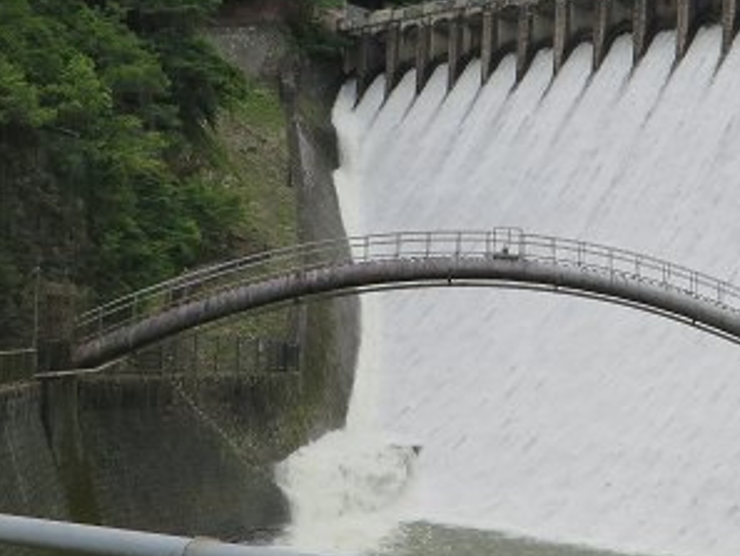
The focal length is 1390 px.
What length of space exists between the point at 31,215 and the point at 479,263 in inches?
294

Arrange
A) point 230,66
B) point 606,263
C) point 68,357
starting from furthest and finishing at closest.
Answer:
point 230,66 → point 606,263 → point 68,357

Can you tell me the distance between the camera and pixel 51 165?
24.2m

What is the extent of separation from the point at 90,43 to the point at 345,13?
1224 centimetres

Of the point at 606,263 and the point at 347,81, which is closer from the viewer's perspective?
the point at 606,263

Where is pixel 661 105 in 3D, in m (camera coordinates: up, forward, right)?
(3.81, 30.16, 6.42)

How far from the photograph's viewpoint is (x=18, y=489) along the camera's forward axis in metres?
19.4

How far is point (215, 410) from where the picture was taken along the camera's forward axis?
81.7ft

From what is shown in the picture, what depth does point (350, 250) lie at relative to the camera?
32245mm

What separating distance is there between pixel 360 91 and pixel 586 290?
16752 mm

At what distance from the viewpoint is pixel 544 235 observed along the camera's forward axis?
2961cm

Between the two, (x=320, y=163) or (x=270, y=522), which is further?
(x=320, y=163)

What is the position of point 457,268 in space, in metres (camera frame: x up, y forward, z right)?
(0.17, 23.66, 1.49)

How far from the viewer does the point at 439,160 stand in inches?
1345

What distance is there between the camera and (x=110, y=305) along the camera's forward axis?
24.5 metres

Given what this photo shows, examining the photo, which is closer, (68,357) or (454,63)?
(68,357)

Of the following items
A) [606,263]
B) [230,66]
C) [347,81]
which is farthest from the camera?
[347,81]

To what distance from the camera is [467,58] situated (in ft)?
119

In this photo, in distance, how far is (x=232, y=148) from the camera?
3227 centimetres

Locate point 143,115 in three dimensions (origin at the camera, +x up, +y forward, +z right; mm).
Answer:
(3254, 28813, -4501)

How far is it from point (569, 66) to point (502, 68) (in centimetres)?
223

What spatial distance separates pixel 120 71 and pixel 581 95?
35.9 feet

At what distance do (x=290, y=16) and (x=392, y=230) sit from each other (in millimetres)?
8248
